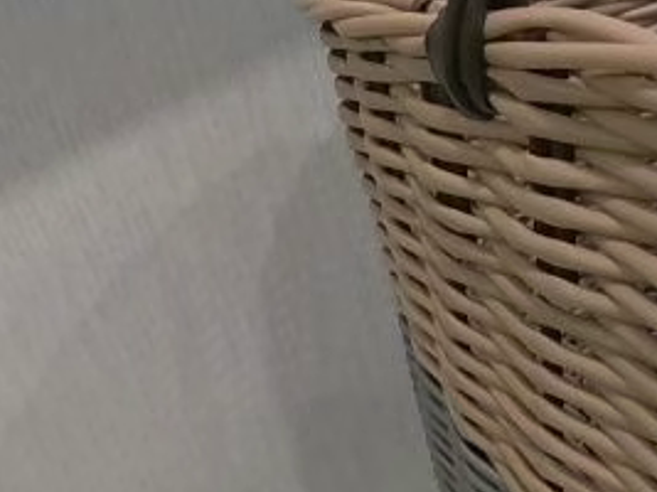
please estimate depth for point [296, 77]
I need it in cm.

54 cm

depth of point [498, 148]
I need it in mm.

217 mm

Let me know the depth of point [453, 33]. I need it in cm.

21 cm

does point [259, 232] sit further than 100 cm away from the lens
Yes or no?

No

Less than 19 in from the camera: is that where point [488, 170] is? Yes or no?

Yes

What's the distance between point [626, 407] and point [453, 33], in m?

0.08 m

